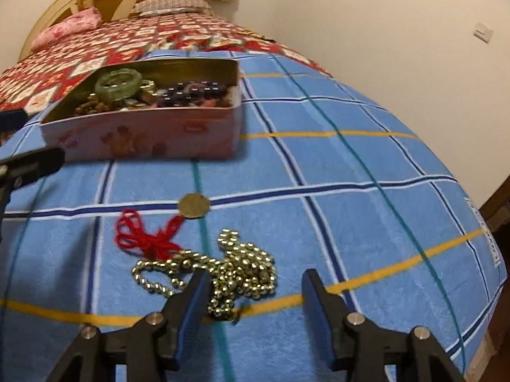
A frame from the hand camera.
How wide does the hand have to open to take the coin pendant? Give it in cm. Number only.
2.3
Could you work out the distance between the coin pendant at pixel (193, 205) and the pink tin box at pixel (140, 139)? Give it in cm. Number only.
7.5
Where along the depth axis is the pink tin box, counting from the camera? Give it in cm. Number only.
16.6
